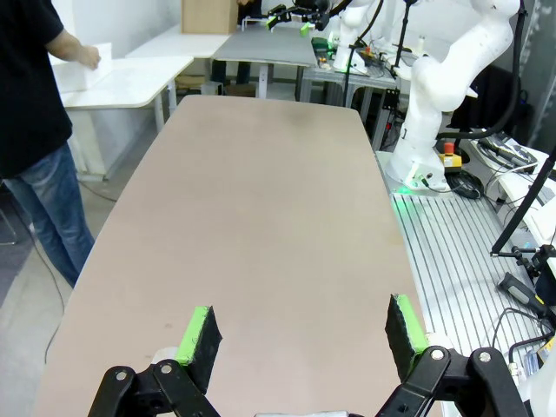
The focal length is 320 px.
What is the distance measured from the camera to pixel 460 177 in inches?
40.65

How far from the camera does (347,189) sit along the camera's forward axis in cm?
71.0

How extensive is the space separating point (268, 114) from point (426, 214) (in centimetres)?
58.2

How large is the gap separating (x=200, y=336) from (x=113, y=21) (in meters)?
2.375

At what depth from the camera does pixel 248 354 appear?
1.379ft

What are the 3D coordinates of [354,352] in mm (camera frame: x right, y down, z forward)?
(113, 207, 434)

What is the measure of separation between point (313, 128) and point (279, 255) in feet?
1.629

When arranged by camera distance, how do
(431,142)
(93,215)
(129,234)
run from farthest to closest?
(93,215), (431,142), (129,234)

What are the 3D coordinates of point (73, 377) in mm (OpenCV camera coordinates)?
(-303, 240, 350)

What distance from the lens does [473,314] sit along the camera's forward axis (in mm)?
643

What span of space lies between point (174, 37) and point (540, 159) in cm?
255.9

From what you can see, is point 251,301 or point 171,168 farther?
point 171,168

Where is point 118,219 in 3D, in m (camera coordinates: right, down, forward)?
(-0.326, 0.010, 0.586)

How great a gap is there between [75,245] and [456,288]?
128.1 cm

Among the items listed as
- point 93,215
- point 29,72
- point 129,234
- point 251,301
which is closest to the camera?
point 251,301

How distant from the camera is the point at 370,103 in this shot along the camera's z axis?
2.363 metres

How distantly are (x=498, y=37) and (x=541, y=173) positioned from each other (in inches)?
14.78

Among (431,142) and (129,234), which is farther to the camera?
(431,142)

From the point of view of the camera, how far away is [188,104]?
38.42 inches

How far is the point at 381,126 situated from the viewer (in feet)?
6.984

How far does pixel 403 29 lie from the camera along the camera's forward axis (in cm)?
186.8

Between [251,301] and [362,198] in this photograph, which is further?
[362,198]

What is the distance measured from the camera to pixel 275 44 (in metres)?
2.044
